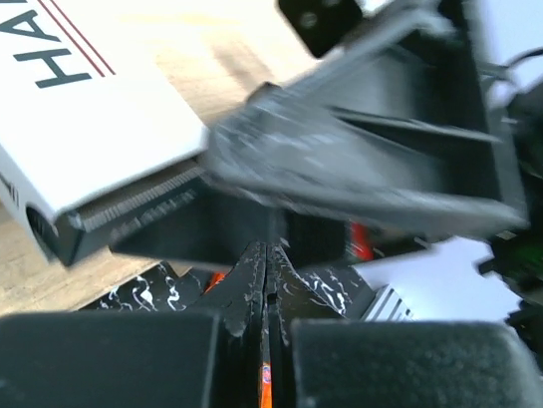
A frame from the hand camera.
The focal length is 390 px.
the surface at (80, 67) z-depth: 0.11 m.
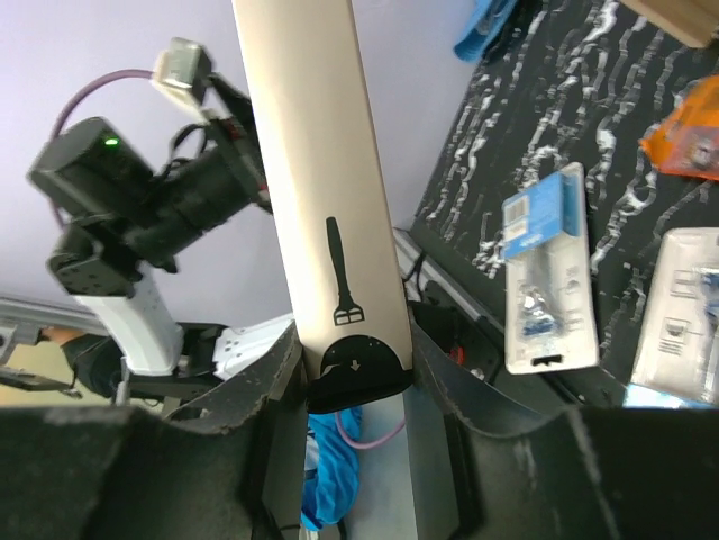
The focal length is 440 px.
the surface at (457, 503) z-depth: 0.07 m.
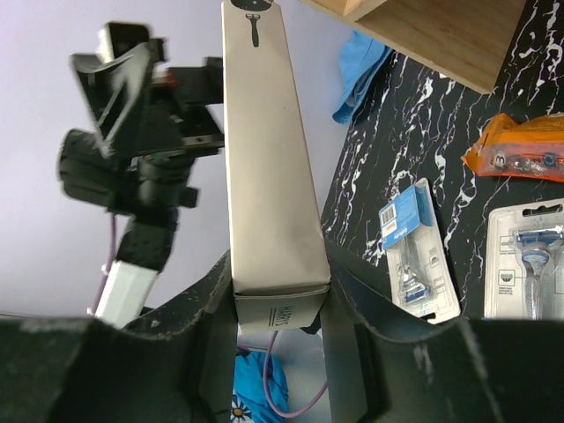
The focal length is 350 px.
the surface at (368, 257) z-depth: 0.58 m.
